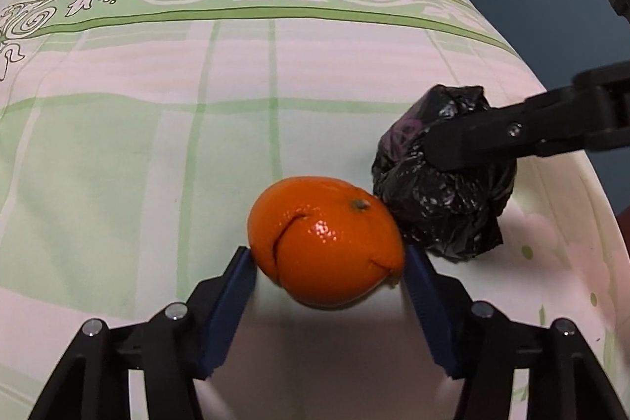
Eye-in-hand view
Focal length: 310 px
- The orange near (325, 241) width? Give it in metres. Round it. Digits only.
= 0.05
- How far does the orange near (325, 241) lie from the point of view of this shot? Give it in metres. Round it. Digits only.
= 0.10
- For this image, determine the depth of the bed near (130, 146). Give it in metres. Round it. Digits only.
= 0.13
